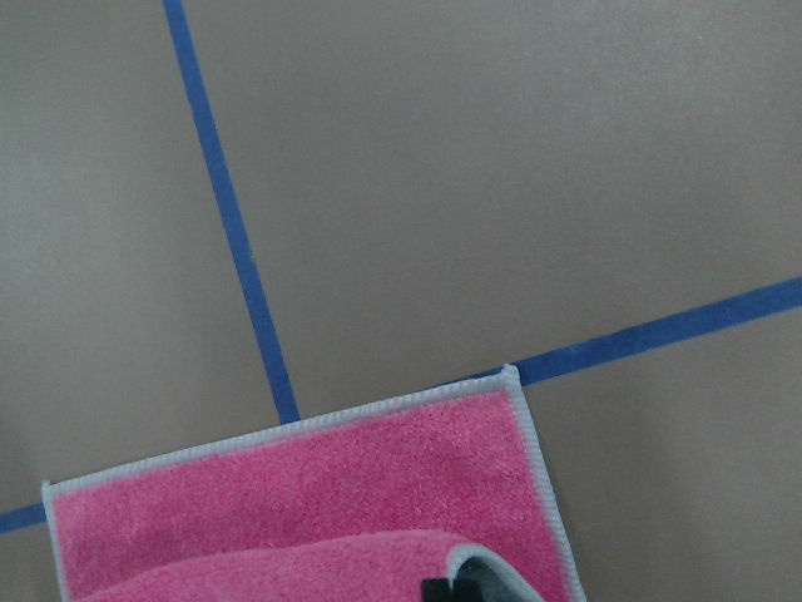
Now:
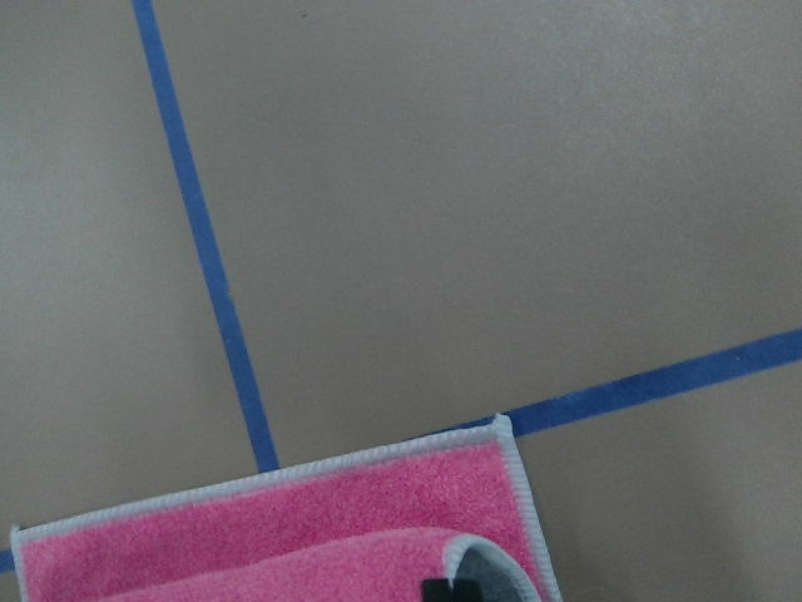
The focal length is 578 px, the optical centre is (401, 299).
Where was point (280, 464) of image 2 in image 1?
[300, 415]
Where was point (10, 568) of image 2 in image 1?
[42, 520]
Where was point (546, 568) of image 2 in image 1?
[551, 506]
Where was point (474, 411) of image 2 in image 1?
[482, 362]
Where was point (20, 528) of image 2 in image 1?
[51, 483]
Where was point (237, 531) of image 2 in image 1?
[260, 478]
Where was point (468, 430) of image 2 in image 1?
[478, 380]
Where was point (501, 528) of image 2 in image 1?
[510, 470]
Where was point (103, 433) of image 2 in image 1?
[131, 390]
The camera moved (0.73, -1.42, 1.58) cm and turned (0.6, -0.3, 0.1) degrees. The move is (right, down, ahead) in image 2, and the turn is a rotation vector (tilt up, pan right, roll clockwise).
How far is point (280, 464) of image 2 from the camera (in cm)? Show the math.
In image 1: (300, 415)
Lens distortion: small
Corrected for the turn = (300, 415) rotated by (-0.6, 0.3, -0.1) degrees = (303, 421)
Shift in y = 421 − 464 = -43 px
Pixels from centre = 421 − 299 = 122 px
Depth = (focal length × move down − pixels from centre × move ahead) ÷ shift = (578 × (-1.42) − 122 × 1.58) ÷ (-43) = (-820.76 − 192.76) ÷ (-43) = -1013.52 ÷ (-43) = 23.6 cm
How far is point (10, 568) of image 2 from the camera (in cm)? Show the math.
In image 1: (42, 520)
Lens distortion: small
Corrected for the turn = (42, 520) rotated by (-0.6, 0.3, -0.1) degrees = (45, 527)
Shift in y = 527 − 568 = -41 px
Pixels from centre = 527 − 299 = 228 px
Depth = (focal length × move down − pixels from centre × move ahead) ÷ shift = (578 × (-1.42) − 228 × 1.58) ÷ (-41) = (-820.76 − 360.24) ÷ (-41) = -1181 ÷ (-41) = 28.8 cm
